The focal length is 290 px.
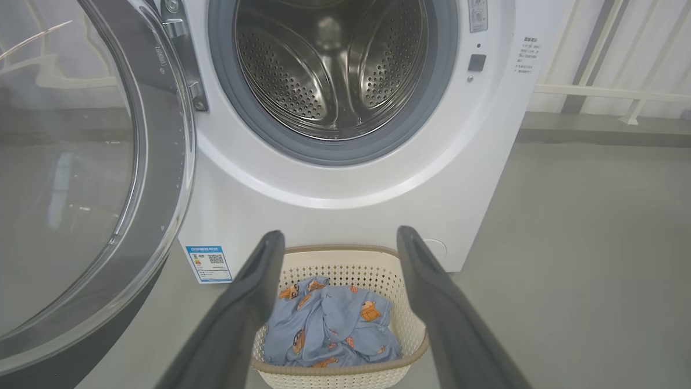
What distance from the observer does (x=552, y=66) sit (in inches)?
47.82

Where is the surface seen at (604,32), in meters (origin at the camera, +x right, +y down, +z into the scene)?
(1.096, -0.683, 1.141)

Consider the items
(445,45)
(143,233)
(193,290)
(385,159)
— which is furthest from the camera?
(193,290)

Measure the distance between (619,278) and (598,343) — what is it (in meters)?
0.227

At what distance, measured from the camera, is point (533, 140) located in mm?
1311

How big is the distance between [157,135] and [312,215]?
0.915 feet

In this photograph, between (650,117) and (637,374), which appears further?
(650,117)

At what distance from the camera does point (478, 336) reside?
65 mm

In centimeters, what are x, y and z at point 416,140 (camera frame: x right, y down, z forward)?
(11.4, -8.6, 45.9)

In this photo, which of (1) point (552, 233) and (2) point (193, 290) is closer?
(2) point (193, 290)

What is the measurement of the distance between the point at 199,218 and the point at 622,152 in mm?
1704

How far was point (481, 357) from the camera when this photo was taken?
6.1 cm

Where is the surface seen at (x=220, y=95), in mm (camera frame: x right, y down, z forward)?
(-171, -135, 387)

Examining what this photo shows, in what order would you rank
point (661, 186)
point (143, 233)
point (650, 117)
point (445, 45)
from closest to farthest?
point (143, 233), point (445, 45), point (661, 186), point (650, 117)

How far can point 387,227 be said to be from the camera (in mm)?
544

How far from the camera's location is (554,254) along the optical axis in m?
0.719

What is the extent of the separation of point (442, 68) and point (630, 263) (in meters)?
0.744

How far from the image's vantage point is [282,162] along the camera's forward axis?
1.511 ft

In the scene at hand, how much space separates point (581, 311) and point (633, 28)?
4.327ft

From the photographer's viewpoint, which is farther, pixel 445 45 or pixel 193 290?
pixel 193 290

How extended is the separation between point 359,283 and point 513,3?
513 mm

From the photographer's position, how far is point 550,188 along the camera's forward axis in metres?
0.981

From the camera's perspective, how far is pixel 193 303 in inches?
22.89
